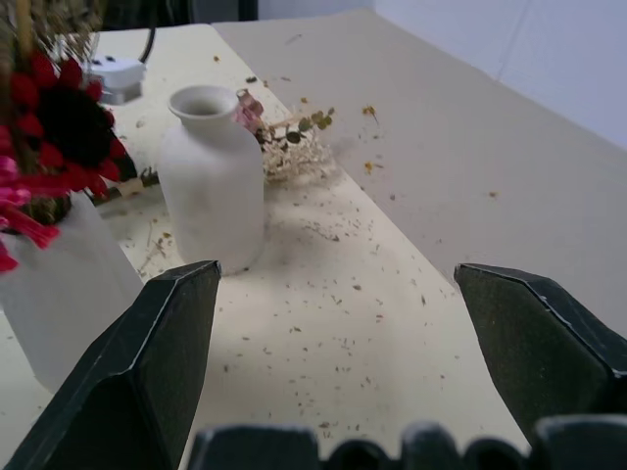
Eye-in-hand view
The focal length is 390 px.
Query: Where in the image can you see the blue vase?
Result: blue vase not found
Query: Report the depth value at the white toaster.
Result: can't see any white toaster
